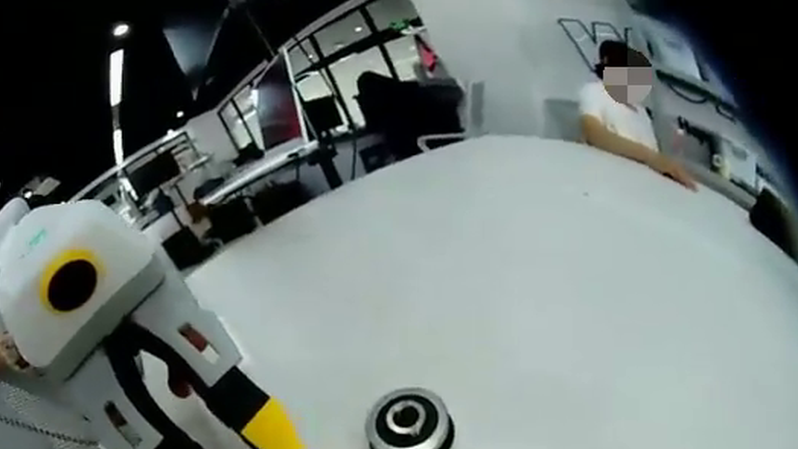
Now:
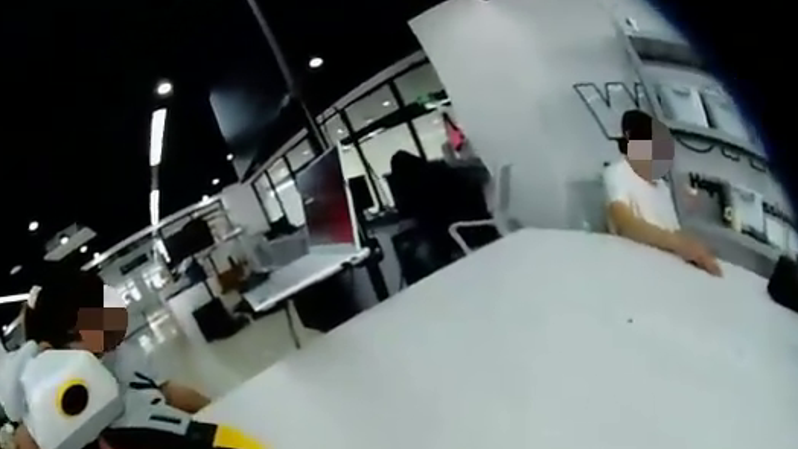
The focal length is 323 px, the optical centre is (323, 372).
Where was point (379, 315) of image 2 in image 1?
[335, 199]
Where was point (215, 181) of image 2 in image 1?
[179, 114]
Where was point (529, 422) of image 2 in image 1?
[468, 259]
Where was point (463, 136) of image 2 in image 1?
[436, 56]
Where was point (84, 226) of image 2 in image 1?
[47, 177]
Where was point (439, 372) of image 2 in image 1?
[379, 230]
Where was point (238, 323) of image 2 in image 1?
[209, 249]
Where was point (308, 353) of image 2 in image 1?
[259, 237]
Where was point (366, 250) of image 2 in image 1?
[315, 143]
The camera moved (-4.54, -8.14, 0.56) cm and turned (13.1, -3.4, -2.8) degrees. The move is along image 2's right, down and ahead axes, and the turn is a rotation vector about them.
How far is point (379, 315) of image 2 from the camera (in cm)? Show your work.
Same point in image 1: (335, 199)
Lens distortion: too large to triangulate
Depth by eye ≈ 58.5 cm
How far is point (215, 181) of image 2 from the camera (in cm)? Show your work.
Same point in image 1: (179, 114)
Lens distortion: too large to triangulate
Depth by eye ≈ 360.7 cm
